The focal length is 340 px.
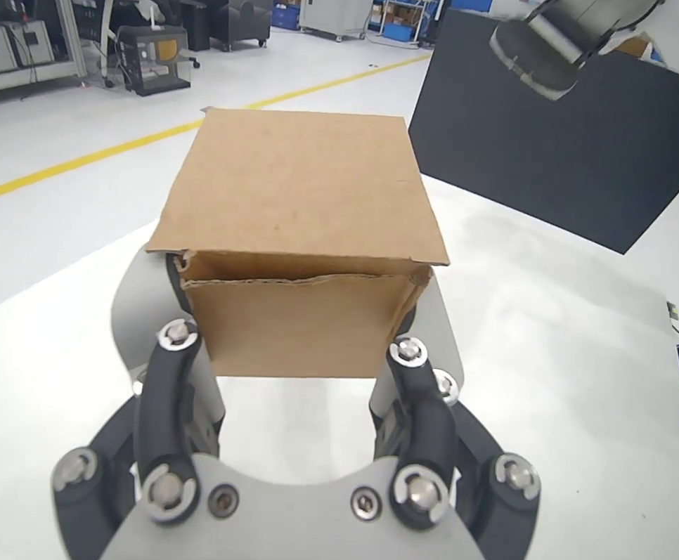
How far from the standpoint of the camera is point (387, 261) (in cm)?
9.5

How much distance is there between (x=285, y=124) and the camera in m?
0.13

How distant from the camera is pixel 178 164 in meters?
1.72

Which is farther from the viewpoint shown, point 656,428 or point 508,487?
point 656,428

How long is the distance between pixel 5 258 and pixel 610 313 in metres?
1.68

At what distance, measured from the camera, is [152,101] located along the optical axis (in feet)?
7.47

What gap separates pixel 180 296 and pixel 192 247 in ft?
0.05

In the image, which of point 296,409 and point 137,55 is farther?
point 137,55

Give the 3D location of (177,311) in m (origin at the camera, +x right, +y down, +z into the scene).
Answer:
(-0.043, 0.009, 0.084)

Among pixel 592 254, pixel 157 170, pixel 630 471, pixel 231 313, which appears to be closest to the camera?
pixel 231 313

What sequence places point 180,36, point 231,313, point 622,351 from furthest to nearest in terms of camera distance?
point 180,36 → point 622,351 → point 231,313

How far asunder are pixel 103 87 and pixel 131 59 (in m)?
0.40

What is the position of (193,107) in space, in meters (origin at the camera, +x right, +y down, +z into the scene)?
(-1.078, -1.287, 2.318)

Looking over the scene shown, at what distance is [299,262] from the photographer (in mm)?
93

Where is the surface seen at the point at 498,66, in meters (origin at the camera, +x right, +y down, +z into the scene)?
(0.434, -0.580, 0.923)

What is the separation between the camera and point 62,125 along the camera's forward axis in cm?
180.1

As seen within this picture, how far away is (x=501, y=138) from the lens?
101.5 centimetres

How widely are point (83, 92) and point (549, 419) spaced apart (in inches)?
128.14

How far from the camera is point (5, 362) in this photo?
0.768 feet

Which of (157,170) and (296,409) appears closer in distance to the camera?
(296,409)

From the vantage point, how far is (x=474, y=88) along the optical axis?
97.9 cm

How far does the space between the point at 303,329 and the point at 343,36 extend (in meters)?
6.55

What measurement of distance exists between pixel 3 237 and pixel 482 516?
1712 mm
